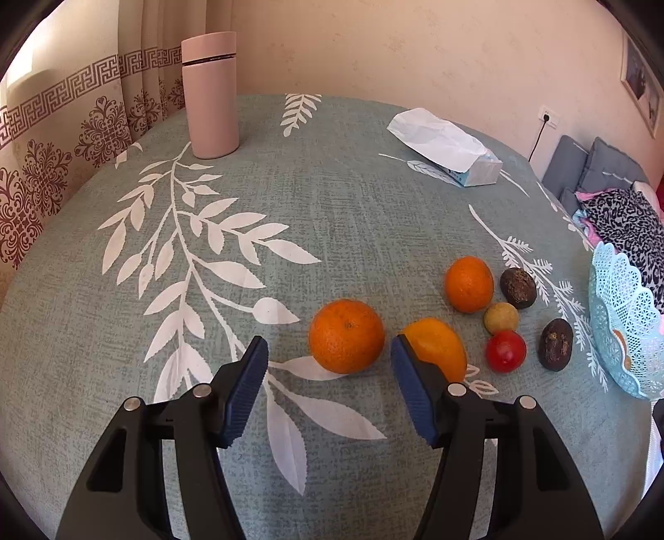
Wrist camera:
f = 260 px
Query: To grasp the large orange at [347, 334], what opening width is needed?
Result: 3.7 cm
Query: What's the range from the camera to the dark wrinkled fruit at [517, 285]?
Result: 16.6 cm
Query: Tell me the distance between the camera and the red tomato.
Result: 12.8 cm
